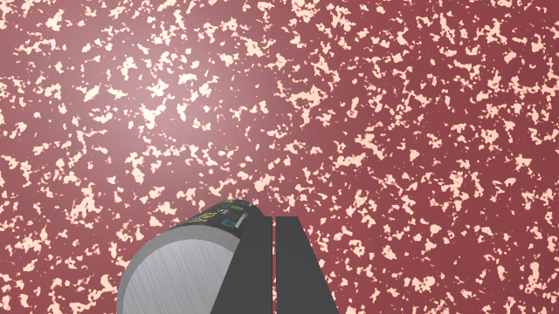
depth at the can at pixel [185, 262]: 0.10m
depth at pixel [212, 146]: 0.24m
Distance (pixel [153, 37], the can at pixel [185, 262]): 0.20m
